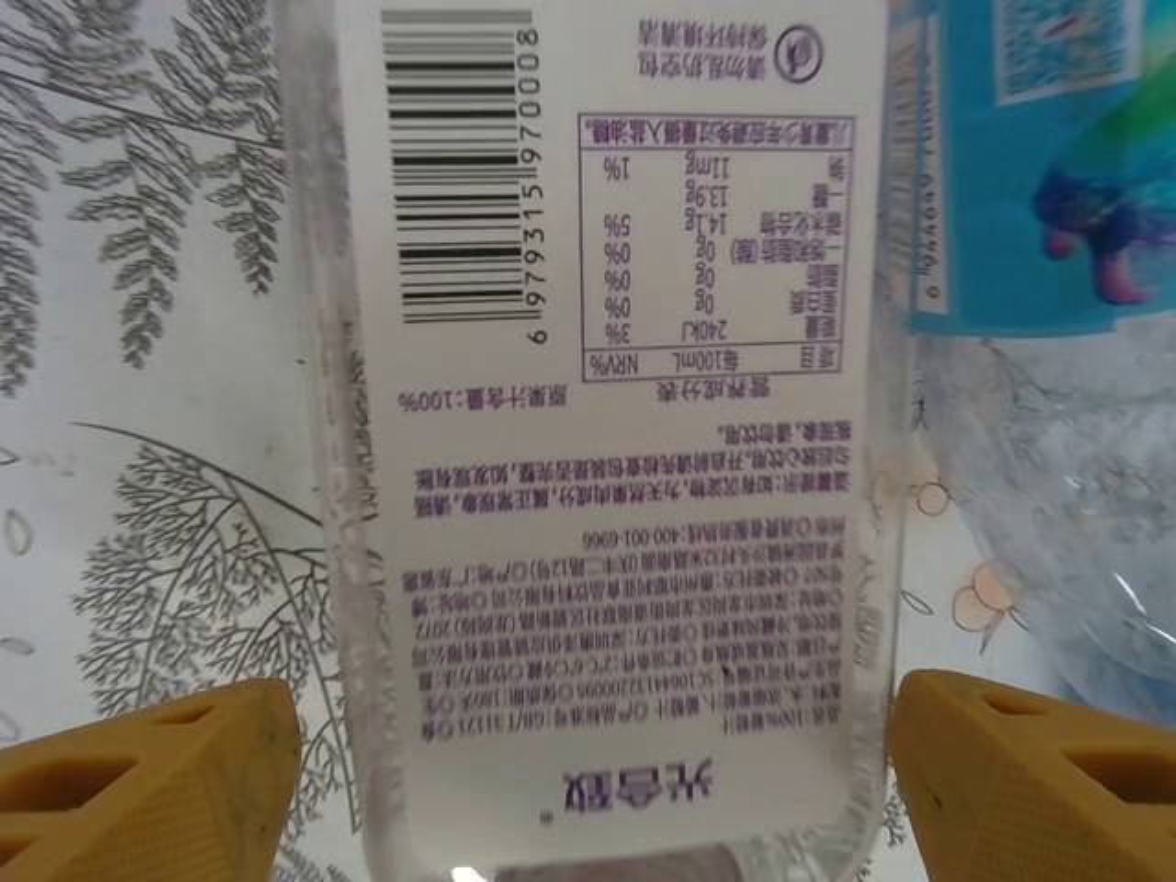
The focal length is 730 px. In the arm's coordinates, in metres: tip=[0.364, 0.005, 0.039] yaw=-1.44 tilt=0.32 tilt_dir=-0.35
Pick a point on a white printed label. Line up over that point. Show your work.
White printed label: pixel (614, 193)
Going straight down, the gripper lands at: (594, 710)
Offset right in the picture ≈ 0.001 m
Offset up in the picture ≈ 0.061 m
Picture right, in the arm's axes = (cos(yaw), sin(yaw)) = (cos(-1.44), sin(-1.44)) = (0.130, -0.991)
Picture up, in the arm's axes = (-sin(yaw), cos(yaw)) = (0.991, 0.130)
Move = offset right × picture right + offset up × picture up = 0.001 × (0.130, -0.991) + 0.061 × (0.991, 0.130) = (0.061, 0.007) m
Target = tip + move = (0.364, 0.005) + (0.061, 0.007) = (0.425, 0.012) m
Length of the move = √(0.061² + 0.007²) = 0.061 m
Already lined up (within 0.02 m)? 0.061 ≥ 0.02, so no
